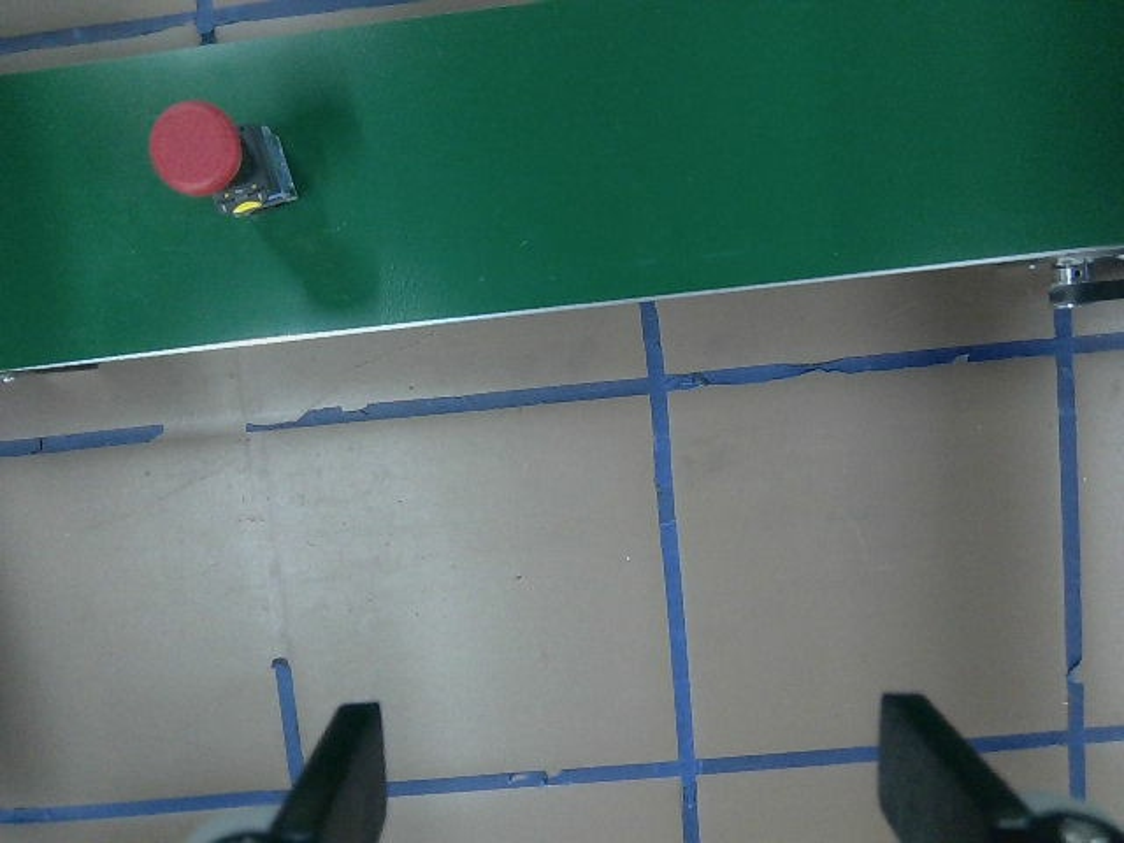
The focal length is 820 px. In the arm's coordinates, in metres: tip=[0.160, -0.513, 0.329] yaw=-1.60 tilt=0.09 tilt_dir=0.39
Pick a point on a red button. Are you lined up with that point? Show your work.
Red button: pixel (194, 141)
Where the gripper would land: (608, 501)
Gap right in the picture ≈ -0.181 m
Gap up in the picture ≈ 0.182 m
Picture right, in the arm's axes = (cos(yaw), sin(yaw)) = (cos(-1.60), sin(-1.60)) = (-0.029, -1.000)
Picture up, in the arm's axes = (-sin(yaw), cos(yaw)) = (1.000, -0.029)
Move = gap right × picture right + gap up × picture up = -0.181 × (-0.029, -1.000) + 0.182 × (1.000, -0.029) = (0.187, 0.176) m
Goal = tip + move = (0.160, -0.513) + (0.187, 0.176) = (0.347, -0.337) m
Distance to move = √(0.187² + 0.176²) = 0.257 m
Lined up (within 0.02 m)? 0.257 ≥ 0.02, so no
